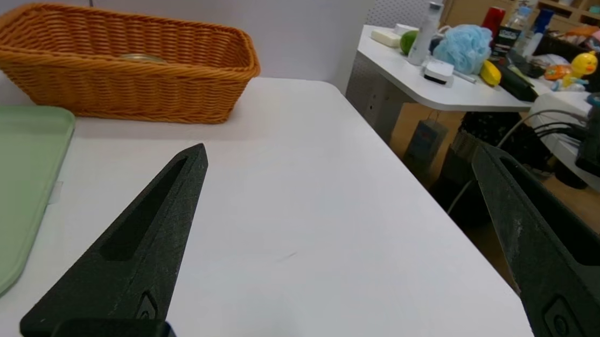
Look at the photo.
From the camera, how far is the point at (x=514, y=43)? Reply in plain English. Somewhere near 0.941 m.
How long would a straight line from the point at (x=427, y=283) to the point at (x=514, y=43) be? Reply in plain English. I get 0.902 m.
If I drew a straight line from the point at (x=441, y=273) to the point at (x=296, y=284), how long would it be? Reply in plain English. Straight line: 0.144 m.
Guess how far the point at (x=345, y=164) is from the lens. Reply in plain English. Roughly 0.458 m.
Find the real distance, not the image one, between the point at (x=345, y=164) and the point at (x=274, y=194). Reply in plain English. Close to 0.120 m.
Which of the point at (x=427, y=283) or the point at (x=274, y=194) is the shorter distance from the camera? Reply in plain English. The point at (x=427, y=283) is closer to the camera.
